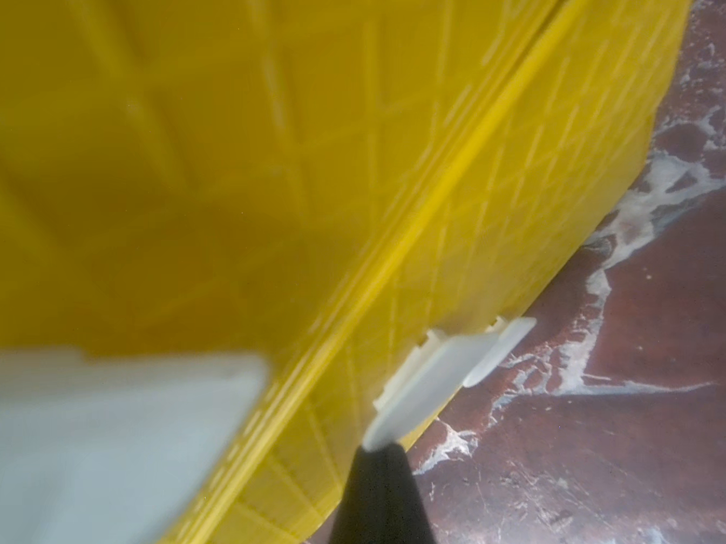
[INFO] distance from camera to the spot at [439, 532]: 0.20 m
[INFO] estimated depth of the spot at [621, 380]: 0.16 m
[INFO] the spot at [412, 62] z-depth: 0.04 m
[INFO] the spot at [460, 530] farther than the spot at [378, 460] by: 0.11 m
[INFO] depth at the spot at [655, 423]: 0.15 m
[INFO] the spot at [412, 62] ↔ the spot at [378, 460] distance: 0.08 m
